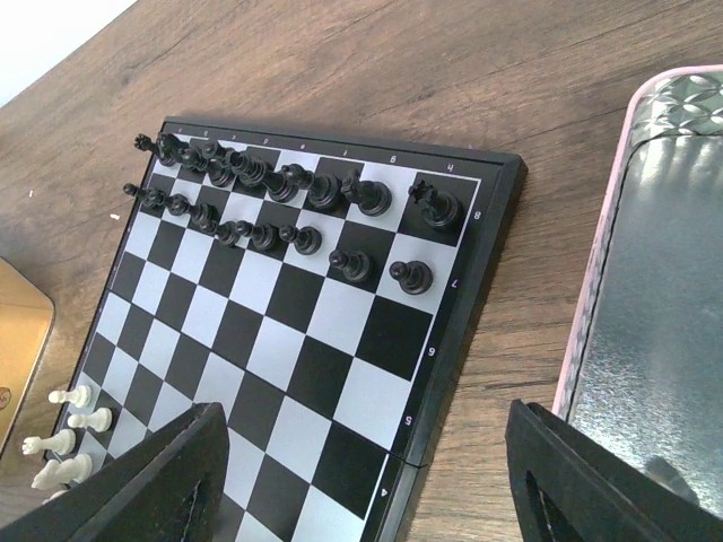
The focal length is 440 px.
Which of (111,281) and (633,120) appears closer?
(633,120)

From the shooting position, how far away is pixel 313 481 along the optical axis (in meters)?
0.210

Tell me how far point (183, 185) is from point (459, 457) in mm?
251

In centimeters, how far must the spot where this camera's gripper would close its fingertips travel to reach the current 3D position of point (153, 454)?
4.3

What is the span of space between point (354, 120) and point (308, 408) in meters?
0.167

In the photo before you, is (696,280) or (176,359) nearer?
(696,280)

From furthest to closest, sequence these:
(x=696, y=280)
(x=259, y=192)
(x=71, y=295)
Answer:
1. (x=71, y=295)
2. (x=259, y=192)
3. (x=696, y=280)

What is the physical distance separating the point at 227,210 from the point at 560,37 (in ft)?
0.681

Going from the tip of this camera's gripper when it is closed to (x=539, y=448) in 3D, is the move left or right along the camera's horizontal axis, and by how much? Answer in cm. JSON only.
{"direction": "right", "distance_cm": 3.2}

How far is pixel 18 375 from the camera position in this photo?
38.8cm

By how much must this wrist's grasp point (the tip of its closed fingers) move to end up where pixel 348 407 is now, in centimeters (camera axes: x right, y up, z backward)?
(-0.7, -3.0, -11.3)

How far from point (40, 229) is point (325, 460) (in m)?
0.420

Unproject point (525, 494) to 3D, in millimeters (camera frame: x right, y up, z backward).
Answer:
(33, -45, -87)

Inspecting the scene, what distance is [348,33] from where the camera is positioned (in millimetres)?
282

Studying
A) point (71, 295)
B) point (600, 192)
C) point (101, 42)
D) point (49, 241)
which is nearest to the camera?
point (600, 192)

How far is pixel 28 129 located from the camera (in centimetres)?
52.4

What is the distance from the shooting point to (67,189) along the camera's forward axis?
1.446 feet

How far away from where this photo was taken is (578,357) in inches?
6.50

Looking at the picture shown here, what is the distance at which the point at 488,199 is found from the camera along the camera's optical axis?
19.4 centimetres

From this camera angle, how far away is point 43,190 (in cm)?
46.8

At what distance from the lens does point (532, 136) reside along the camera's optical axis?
8.11 inches

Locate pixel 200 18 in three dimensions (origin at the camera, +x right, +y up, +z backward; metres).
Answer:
(-0.138, 0.219, -0.378)

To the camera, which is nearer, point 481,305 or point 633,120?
point 633,120

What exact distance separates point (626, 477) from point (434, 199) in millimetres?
137

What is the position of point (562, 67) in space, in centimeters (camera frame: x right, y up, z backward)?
(9.5, 9.6, -20.6)

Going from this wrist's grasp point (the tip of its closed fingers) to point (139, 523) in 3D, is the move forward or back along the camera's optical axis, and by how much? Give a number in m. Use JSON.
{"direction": "back", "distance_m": 0.032}

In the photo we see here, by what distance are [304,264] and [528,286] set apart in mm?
114
